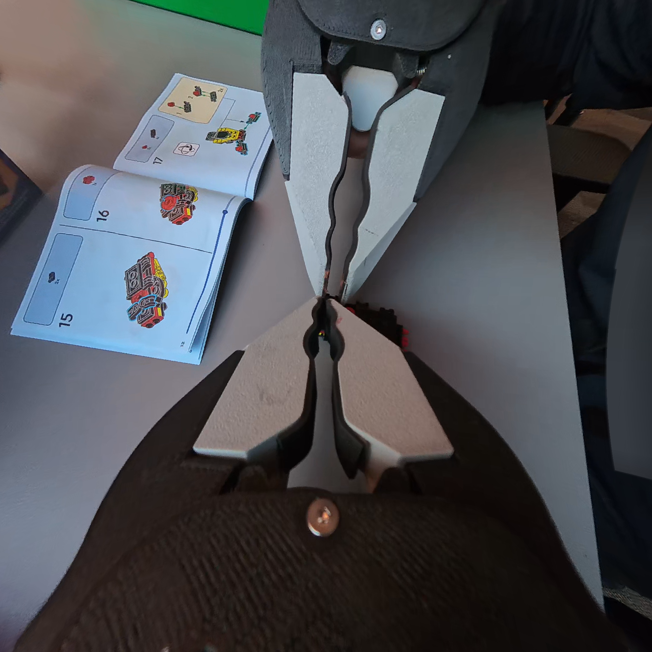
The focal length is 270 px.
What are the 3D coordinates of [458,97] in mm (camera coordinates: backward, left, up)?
(-113, -55, 94)

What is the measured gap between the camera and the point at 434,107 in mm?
115

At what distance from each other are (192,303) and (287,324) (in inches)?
3.23

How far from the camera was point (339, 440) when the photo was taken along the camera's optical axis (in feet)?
0.251

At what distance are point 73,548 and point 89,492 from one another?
0.069 feet

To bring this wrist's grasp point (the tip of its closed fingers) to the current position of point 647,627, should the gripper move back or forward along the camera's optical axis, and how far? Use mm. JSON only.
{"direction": "forward", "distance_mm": 133}

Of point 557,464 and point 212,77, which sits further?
point 212,77

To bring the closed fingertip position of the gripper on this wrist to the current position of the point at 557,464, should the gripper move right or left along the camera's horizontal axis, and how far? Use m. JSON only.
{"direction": "right", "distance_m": 0.135}

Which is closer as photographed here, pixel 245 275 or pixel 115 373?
pixel 115 373

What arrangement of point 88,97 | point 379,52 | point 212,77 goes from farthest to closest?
point 212,77 → point 88,97 → point 379,52

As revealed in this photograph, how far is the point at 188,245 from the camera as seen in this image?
0.167 meters

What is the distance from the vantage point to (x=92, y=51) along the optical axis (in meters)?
0.251

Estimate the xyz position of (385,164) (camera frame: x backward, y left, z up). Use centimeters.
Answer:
(-12.3, -2.7, 7.3)

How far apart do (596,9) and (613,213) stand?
17.2cm

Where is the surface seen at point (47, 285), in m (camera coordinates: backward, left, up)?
(-0.156, 0.159, 0.023)

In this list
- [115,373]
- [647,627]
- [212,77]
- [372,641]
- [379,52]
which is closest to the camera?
[372,641]

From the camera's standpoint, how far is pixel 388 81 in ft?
0.417

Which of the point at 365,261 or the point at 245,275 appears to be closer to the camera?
the point at 365,261

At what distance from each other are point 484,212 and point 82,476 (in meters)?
0.319

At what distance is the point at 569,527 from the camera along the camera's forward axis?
147mm

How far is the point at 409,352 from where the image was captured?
0.095 metres

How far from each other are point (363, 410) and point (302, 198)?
10.4cm

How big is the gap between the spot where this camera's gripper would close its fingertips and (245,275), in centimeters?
6.4

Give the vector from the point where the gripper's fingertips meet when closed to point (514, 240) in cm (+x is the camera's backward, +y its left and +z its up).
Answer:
(-7.3, -15.5, 5.6)

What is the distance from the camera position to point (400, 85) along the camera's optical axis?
4.67 inches

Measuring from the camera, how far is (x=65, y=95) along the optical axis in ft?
0.740

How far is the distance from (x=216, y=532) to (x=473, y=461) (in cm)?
5.5
